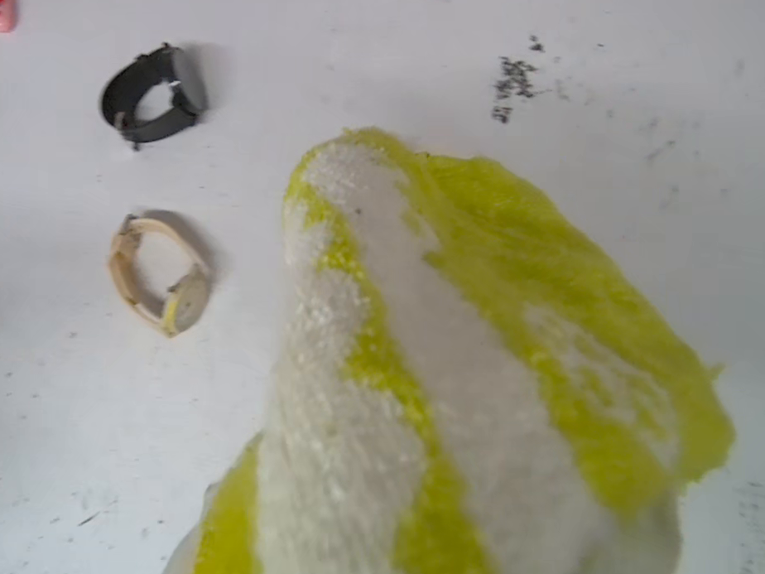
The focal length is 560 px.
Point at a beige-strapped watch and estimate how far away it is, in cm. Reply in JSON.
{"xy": [169, 315], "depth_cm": 30.3}
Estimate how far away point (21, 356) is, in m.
0.33
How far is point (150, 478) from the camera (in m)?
0.30
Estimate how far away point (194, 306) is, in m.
0.32
